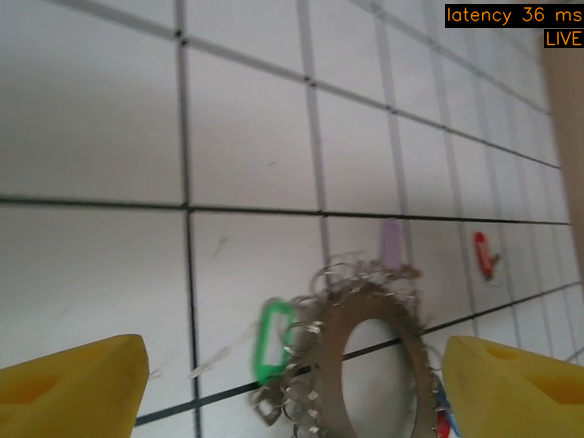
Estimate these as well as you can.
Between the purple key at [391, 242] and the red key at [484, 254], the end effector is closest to the purple key.
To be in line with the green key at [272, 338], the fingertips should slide 1.3 centimetres left.
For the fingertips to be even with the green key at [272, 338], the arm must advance 9.2 centimetres.
